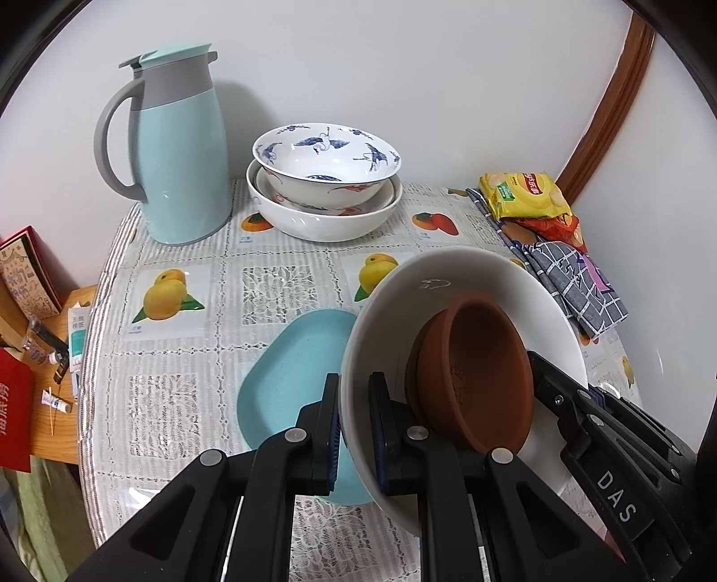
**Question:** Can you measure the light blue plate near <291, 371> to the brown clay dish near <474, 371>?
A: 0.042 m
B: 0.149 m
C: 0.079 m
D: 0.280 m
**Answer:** B: 0.149 m

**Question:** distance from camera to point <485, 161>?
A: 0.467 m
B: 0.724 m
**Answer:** A: 0.467 m

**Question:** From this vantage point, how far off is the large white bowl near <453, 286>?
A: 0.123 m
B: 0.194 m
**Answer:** A: 0.123 m

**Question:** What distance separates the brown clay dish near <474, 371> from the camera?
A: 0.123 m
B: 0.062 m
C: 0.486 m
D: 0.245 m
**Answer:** A: 0.123 m

